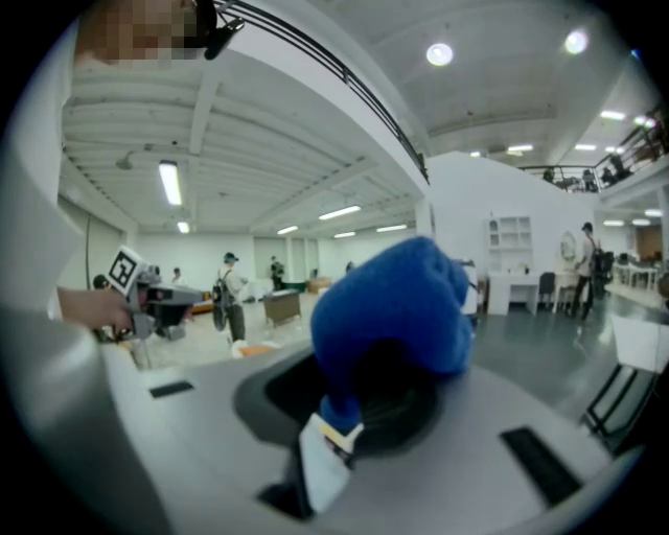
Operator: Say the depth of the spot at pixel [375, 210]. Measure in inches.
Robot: About 154.7 inches
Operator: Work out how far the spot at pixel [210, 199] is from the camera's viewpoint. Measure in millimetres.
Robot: About 2373 millimetres
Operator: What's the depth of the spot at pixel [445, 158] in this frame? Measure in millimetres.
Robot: About 2945 millimetres
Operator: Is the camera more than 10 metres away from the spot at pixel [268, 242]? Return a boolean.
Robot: False
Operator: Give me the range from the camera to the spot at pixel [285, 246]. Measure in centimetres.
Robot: About 661.0 centimetres
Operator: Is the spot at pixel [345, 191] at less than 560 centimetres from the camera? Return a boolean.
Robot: True
